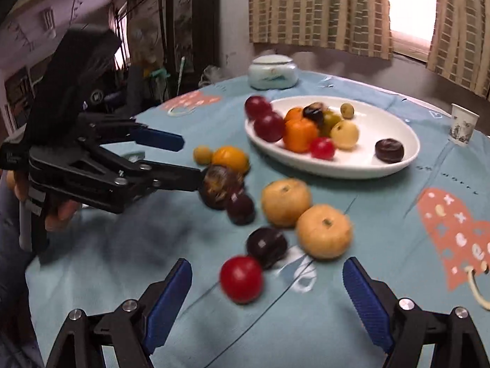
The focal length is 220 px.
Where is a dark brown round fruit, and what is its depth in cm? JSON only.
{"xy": [266, 243], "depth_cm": 15.6}
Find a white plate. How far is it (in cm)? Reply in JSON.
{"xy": [377, 124], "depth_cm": 32.0}
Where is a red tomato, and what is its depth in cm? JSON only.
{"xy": [241, 278], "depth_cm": 13.2}
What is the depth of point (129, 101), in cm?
163.9
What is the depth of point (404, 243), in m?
0.17
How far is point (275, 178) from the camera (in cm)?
23.9
